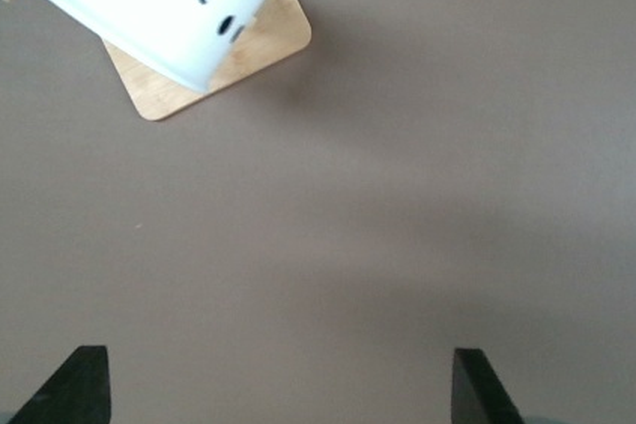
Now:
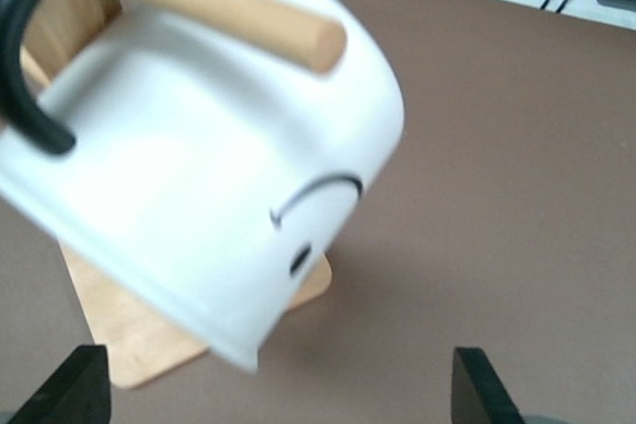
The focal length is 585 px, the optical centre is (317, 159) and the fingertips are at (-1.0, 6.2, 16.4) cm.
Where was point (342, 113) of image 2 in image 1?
out of view
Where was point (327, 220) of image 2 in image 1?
out of view
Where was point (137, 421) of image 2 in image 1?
[165, 144]
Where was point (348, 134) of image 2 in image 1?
out of view
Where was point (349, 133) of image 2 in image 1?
out of view
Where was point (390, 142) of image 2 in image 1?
out of view
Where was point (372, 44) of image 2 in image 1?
out of view
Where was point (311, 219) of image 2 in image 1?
out of view
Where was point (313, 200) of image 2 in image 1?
out of view
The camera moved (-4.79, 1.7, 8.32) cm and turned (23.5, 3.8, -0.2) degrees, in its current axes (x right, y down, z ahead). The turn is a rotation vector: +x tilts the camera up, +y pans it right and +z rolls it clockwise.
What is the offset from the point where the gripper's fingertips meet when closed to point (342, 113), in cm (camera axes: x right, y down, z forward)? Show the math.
Same point in image 1: out of view, so can't triangulate
Depth by eye: about 14.8 cm
Right of the camera = (x - centre x) * depth / focal length = (342 - 317) * 14.8 / 585 = 0.6 cm
Down from the camera = (y - centre y) * depth / focal length = (113 - 159) * 14.8 / 585 = -1.2 cm
From the fingertips = (right, down, depth) - fingertips = (0.6, -1.2, 14.8) - (-1.0, 6.2, 16.4) = (1.6, -7.4, -1.6) cm
Would closing now pinch that exact spot? no
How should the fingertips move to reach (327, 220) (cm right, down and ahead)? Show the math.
Same point in image 1: out of view, so can't triangulate
Depth by eye: about 15.4 cm
Right of the camera = (x - centre x) * depth / focal length = (327 - 317) * 15.4 / 585 = 0.3 cm
Down from the camera = (y - centre y) * depth / focal length = (220 - 159) * 15.4 / 585 = 1.6 cm
From the fingertips = (right, down, depth) - fingertips = (0.3, 1.6, 15.4) - (-1.0, 6.2, 16.4) = (1.3, -4.6, -1.0) cm
Would closing now pinch that exact spot? no
